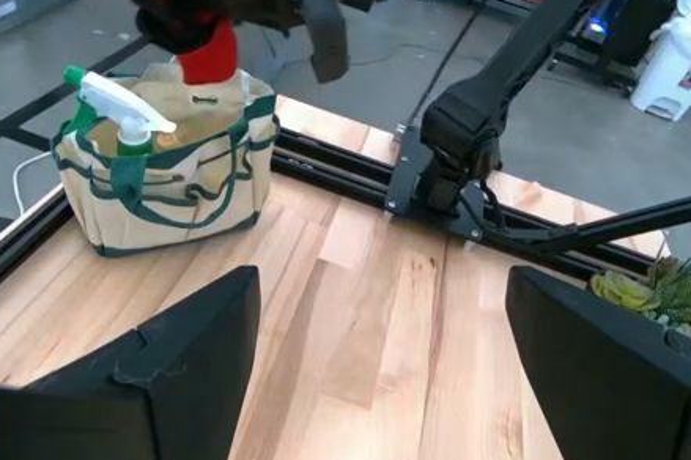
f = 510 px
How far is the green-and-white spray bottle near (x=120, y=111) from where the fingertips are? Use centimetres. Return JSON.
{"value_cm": 37.9}
